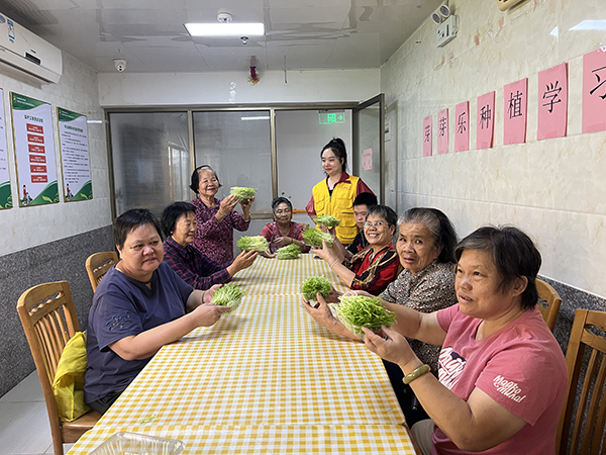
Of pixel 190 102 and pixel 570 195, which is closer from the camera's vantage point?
pixel 570 195

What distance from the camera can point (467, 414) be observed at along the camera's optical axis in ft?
3.36

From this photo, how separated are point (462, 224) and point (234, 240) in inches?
134

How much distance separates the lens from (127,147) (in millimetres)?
5363

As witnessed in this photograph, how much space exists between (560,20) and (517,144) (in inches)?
24.1

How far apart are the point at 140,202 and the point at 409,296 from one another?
448 cm

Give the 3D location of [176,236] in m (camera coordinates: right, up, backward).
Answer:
(-0.82, -0.06, -2.58)

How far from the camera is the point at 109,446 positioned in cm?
93

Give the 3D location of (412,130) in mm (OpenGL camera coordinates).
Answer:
(1102, 970, -4027)

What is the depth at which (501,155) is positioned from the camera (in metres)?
2.38

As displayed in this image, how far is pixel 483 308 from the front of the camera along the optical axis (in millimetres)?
1168

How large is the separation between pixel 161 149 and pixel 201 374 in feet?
14.9

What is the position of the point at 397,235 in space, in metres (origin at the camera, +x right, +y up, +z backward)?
(0.48, -0.04, -2.03)

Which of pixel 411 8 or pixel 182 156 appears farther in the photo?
pixel 182 156

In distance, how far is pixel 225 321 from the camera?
191cm

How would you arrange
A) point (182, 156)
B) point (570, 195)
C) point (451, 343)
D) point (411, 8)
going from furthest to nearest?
point (182, 156)
point (411, 8)
point (570, 195)
point (451, 343)

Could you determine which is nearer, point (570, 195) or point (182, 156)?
point (570, 195)

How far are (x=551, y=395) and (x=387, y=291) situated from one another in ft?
3.47

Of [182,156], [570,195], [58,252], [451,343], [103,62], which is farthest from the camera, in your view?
[182,156]

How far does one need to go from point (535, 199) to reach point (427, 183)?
1585 mm

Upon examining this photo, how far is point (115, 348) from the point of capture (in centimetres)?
158

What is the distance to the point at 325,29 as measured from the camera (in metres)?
3.70

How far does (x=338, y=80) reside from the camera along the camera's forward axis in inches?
204
